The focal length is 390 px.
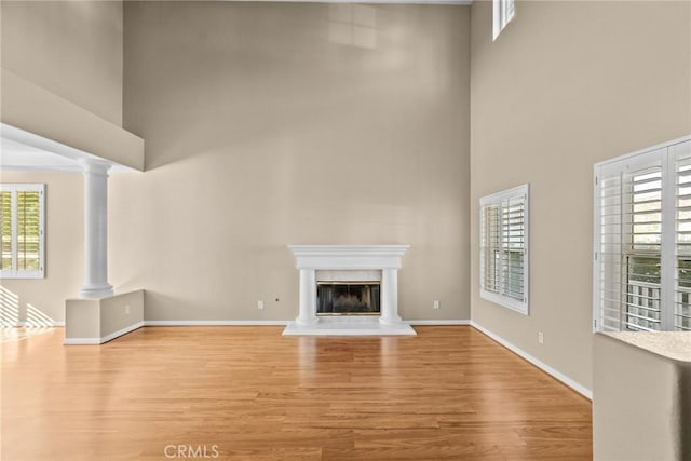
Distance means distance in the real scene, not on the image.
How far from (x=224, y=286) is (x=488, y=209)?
4230 millimetres

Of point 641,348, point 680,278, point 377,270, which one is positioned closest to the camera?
point 641,348

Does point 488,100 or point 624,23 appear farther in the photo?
point 488,100

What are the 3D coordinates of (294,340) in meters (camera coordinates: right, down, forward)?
(-0.70, 1.50, 5.37)

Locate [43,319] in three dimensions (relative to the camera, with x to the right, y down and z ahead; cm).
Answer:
(-473, 139, 617)

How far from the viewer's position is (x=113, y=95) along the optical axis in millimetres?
6125

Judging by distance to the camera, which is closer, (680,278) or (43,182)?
(680,278)

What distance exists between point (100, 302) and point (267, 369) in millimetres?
2727

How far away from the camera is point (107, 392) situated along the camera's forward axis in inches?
141

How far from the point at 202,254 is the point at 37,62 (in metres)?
3.20

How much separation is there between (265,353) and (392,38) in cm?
521

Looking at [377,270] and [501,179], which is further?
[377,270]

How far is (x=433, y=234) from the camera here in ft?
21.1

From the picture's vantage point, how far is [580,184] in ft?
11.7

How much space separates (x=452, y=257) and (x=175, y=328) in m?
4.53

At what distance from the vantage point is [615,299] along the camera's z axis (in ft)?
10.1

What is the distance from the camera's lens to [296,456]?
253 centimetres

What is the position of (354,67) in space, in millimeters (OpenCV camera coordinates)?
(149, -2652, 6406)

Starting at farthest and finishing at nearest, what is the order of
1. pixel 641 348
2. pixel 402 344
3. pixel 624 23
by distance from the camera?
1. pixel 402 344
2. pixel 624 23
3. pixel 641 348

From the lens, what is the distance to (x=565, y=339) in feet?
12.3

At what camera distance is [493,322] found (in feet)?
17.9

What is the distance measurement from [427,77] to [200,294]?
508 cm

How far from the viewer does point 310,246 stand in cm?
596
